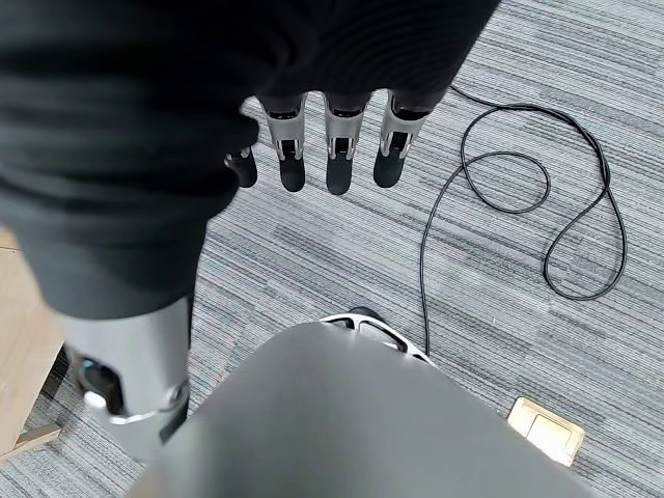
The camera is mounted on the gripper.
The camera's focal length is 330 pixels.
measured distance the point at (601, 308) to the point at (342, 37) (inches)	25.2
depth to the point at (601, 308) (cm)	51.2
